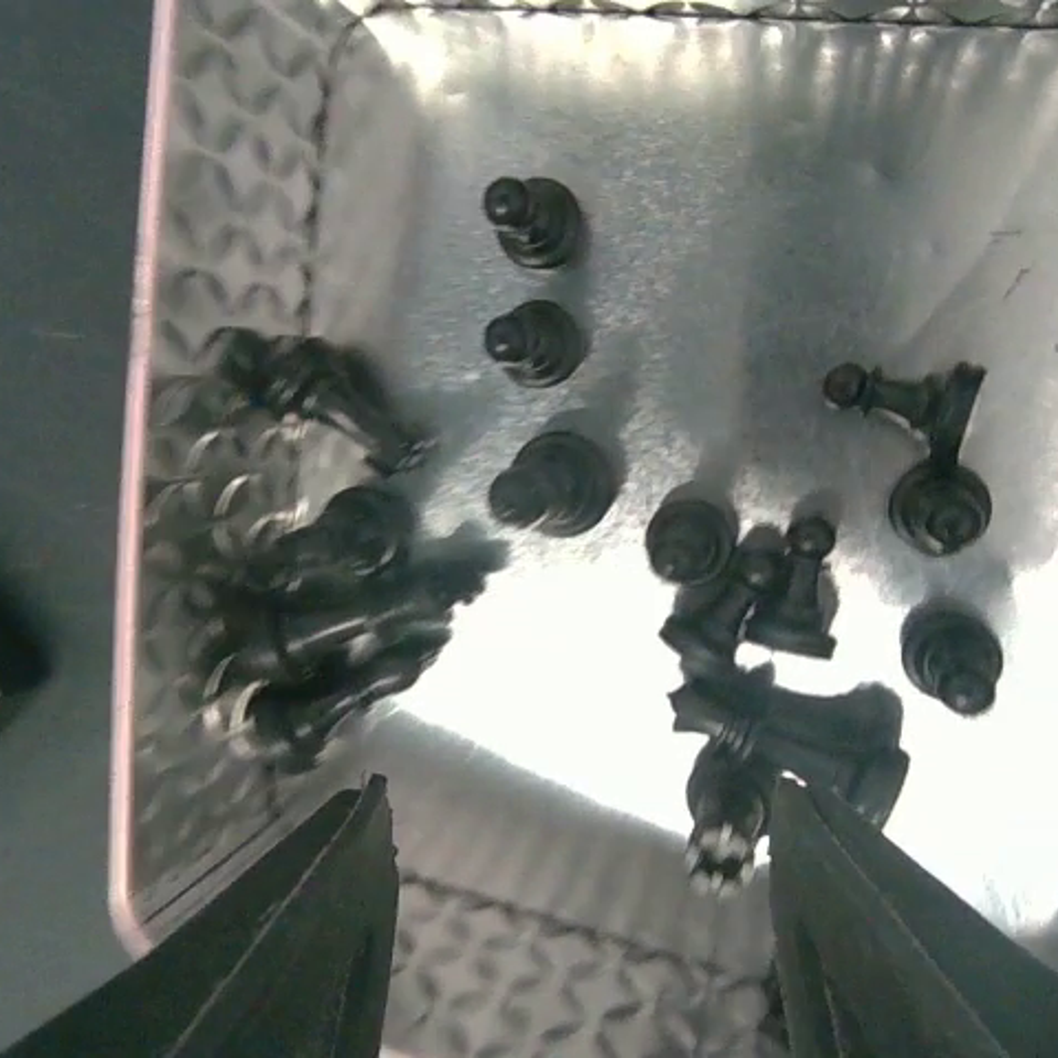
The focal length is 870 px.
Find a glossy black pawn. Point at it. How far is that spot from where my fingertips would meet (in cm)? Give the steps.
Where the fingertips would meet: at (582, 831), depth ≈ 9.6 cm
Glossy black pawn: at (534, 214), depth ≈ 14.2 cm
Ahead = object depth − fingertip depth = 14.2 − 9.6 = 4.6 cm
Right of the fingertips ≈ -0.7 cm
Down from the fingertips ≈ -8.6 cm
Distance = √(ahead² + right² + down²) = √(4.6² + (-0.7)² + (-8.6)²) = 9.8 cm
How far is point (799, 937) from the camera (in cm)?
8.3
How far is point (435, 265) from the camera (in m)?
0.163
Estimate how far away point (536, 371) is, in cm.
15.3
